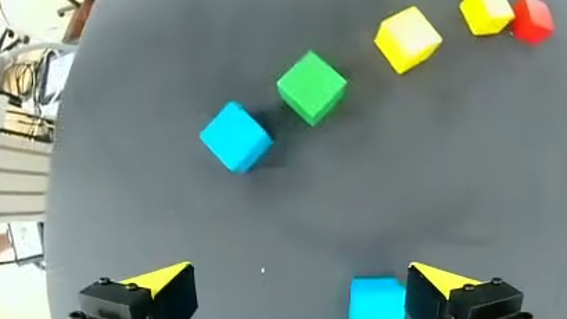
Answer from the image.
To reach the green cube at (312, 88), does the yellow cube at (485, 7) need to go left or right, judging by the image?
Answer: left
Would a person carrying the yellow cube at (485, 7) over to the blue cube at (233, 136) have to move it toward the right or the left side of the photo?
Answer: left
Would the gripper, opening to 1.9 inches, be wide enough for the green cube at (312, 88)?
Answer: Yes.
